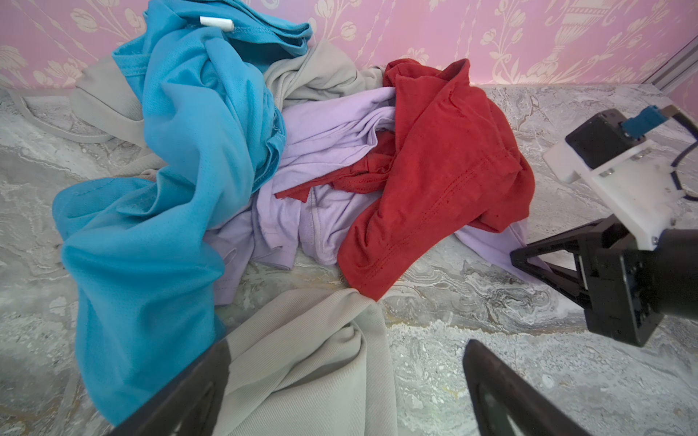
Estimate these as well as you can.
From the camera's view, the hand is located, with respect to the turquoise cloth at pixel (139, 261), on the right.
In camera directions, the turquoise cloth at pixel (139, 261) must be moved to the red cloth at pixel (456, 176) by 205 millimeters right, 54 millimeters up and 92 millimeters forward.
